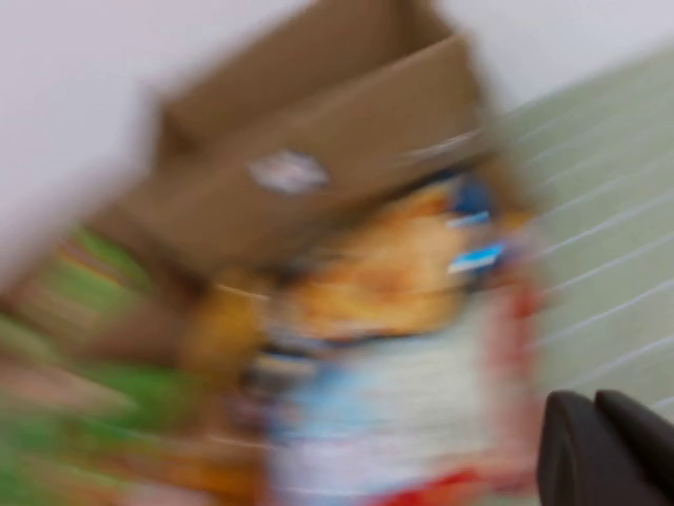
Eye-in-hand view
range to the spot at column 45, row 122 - 0.65 metres
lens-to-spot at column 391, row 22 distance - 0.59 metres
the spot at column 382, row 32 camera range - 0.59 metres
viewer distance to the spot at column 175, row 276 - 0.54 metres
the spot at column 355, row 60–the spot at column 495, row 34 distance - 0.14 metres
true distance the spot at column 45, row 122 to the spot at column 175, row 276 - 0.24 metres
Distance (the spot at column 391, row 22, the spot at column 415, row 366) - 0.34 metres
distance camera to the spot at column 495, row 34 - 0.62 metres
